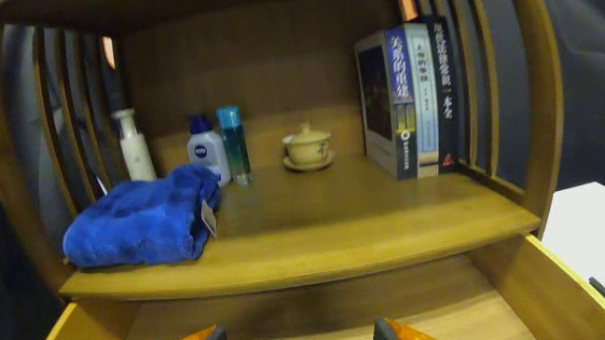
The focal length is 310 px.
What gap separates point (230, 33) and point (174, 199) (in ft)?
1.29

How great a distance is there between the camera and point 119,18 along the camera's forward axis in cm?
38.6

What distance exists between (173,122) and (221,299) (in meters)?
0.38

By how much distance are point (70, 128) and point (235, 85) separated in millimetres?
306

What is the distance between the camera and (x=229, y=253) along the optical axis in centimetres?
29.2

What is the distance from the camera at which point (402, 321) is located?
0.983ft

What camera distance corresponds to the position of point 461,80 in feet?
1.21

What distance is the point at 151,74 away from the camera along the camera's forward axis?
20.14 inches

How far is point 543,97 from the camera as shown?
0.730 ft

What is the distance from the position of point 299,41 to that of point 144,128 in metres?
0.35

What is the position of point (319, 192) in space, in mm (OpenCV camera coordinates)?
(24, 36, 427)

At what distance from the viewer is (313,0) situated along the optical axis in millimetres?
501

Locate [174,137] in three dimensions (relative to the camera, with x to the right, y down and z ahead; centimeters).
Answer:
(-24.7, -7.9, 55.8)

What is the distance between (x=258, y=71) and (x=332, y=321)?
1.589 feet

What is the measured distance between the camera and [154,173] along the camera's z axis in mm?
496

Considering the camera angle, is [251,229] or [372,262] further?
[251,229]

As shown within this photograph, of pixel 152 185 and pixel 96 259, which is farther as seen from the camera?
pixel 152 185

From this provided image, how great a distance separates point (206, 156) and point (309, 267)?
0.32 m

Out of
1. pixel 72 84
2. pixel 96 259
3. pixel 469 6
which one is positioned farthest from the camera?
pixel 72 84

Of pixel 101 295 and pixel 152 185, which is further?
pixel 152 185

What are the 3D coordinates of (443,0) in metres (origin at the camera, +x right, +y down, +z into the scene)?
(0.203, -0.296, 0.347)

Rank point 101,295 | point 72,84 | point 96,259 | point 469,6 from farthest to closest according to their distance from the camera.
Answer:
point 72,84
point 469,6
point 96,259
point 101,295

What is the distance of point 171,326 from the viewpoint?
0.33 metres
